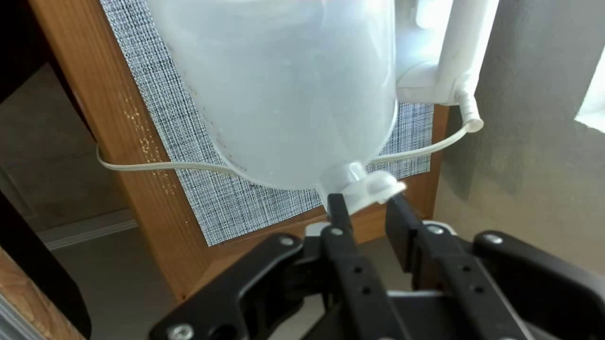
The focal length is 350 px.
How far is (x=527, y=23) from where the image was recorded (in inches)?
17.37

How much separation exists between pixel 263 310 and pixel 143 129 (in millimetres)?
292

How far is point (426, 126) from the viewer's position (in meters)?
0.47

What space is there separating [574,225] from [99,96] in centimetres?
58.4

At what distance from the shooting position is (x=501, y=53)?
0.48m

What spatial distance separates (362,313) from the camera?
0.08m

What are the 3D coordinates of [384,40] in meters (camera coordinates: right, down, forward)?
(0.035, -0.059, 0.153)

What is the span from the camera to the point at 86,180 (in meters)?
0.99

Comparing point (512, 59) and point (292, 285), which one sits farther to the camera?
point (512, 59)

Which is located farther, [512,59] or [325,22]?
[512,59]

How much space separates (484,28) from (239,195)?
302mm

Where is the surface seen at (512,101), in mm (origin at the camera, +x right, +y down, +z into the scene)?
(294, -101, 491)

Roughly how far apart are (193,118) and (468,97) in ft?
0.84

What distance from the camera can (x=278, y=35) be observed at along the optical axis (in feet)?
0.43

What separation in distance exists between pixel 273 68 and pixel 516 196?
20.77 inches

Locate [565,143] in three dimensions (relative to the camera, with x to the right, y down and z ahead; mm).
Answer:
(331, -37, 442)

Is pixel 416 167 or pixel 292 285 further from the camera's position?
pixel 416 167

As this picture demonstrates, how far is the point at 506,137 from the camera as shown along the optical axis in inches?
20.45

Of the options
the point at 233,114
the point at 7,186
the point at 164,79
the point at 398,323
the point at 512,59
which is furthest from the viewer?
the point at 7,186

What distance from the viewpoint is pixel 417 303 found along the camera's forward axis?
93 mm

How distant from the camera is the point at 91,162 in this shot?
3.190ft

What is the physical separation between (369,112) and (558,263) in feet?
0.32

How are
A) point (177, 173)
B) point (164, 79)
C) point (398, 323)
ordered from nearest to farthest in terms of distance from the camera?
point (398, 323) → point (164, 79) → point (177, 173)
